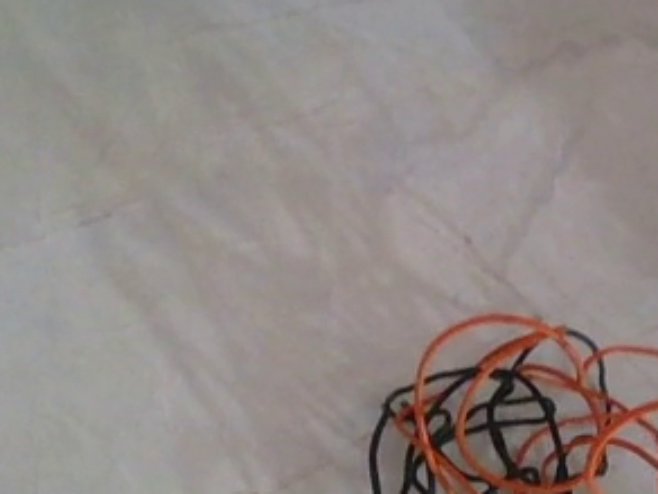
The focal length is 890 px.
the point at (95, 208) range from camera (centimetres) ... 23.0
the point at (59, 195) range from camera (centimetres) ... 22.8
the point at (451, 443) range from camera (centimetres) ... 23.6
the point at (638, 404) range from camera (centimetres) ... 25.9
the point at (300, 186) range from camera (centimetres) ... 24.8
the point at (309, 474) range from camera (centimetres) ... 22.5
